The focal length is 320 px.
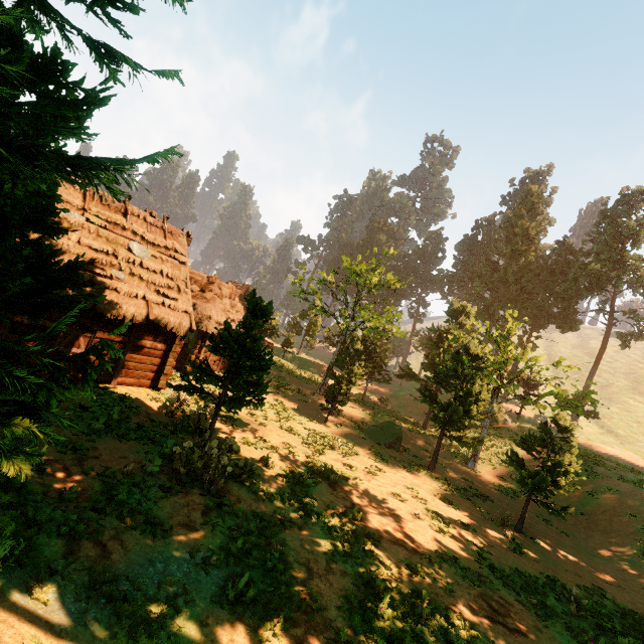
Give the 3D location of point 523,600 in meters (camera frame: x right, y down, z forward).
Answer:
(6.37, 8.79, 10.17)

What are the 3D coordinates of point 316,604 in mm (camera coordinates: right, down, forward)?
(-118, 6020, 6867)

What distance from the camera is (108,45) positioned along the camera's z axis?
337cm

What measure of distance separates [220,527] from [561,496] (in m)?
24.0

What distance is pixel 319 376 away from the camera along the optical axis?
4028 cm

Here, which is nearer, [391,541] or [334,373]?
[391,541]

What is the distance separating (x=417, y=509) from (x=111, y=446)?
39.7 ft

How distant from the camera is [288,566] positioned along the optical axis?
7.70m

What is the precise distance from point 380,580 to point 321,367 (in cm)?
3600

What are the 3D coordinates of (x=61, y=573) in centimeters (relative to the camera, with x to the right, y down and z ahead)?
(-447, 431, 553)

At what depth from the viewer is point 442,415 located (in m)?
18.5

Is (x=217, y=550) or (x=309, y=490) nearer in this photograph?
(x=217, y=550)

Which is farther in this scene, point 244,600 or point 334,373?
point 334,373

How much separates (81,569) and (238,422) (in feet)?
34.9

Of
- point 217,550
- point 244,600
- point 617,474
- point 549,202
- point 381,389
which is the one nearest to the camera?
point 244,600

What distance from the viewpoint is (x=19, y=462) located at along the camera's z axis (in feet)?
8.23

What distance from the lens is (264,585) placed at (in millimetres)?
6969

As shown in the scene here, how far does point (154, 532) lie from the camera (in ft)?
23.6

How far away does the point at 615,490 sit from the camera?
2100cm

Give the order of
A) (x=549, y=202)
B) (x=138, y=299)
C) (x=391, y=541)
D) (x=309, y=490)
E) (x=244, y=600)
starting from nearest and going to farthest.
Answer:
(x=244, y=600) → (x=391, y=541) → (x=309, y=490) → (x=138, y=299) → (x=549, y=202)

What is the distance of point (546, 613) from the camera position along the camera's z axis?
9.89 metres

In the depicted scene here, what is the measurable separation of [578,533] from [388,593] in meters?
17.6

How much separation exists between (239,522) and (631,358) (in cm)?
9140
